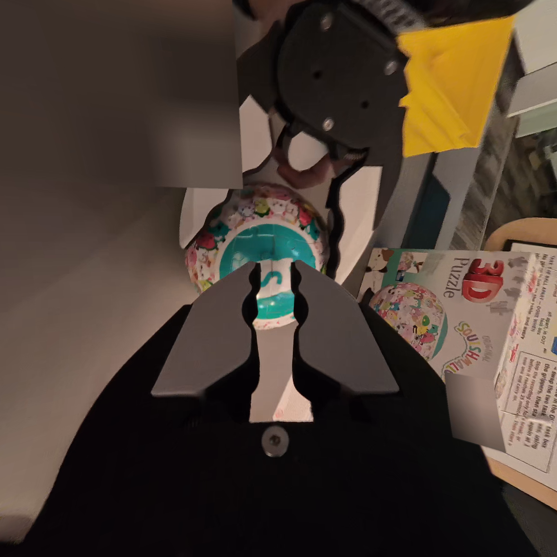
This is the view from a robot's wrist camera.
Query: Which lies at a shorter distance from the camera: the spot at (485,272) or the spot at (252,402)? Answer in a sentence.
Result: The closer one is the spot at (485,272).
Query: Guess how far the spot at (313,130) is from the lens. Answer in a sentence.
Result: It's 5.3 in away.
Query: How much distance separates the camera from the spot at (413,311)? Answer in a sentence.
Result: I'd estimate 12.5 in.
Query: Could you estimate how far the spot at (531,190) is from the camera? Answer in a sentence.
Result: I'd estimate 119.3 in.
